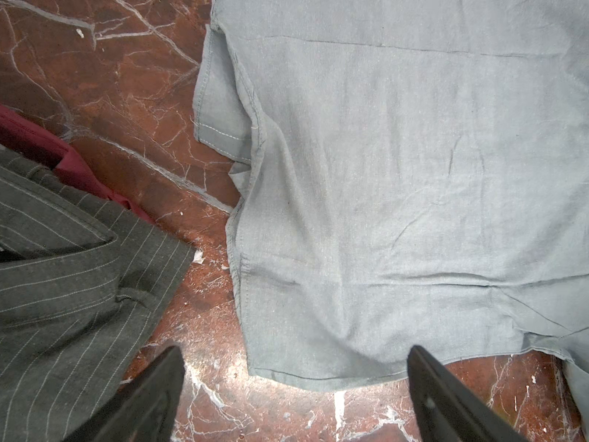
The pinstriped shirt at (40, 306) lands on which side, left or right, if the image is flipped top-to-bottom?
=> left
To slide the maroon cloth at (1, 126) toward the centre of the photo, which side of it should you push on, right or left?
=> left
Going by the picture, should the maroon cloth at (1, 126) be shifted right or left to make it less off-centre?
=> right
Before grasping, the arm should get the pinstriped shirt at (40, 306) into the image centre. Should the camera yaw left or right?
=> left
